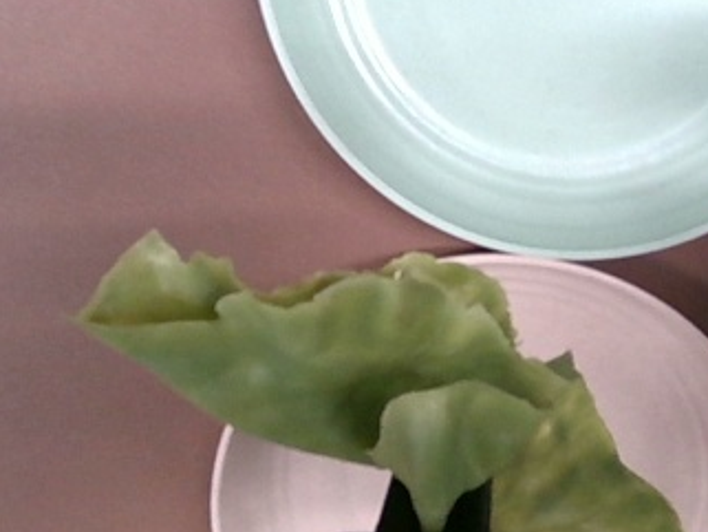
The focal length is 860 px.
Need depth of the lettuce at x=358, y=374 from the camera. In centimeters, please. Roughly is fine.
14 cm

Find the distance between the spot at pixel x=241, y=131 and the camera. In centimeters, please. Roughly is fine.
30 cm

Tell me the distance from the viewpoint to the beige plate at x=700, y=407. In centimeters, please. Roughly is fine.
29 cm

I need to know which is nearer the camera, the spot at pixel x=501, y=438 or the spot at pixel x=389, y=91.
the spot at pixel x=501, y=438

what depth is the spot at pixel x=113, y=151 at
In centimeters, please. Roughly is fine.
31 cm

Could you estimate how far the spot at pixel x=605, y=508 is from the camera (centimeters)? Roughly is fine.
14 cm

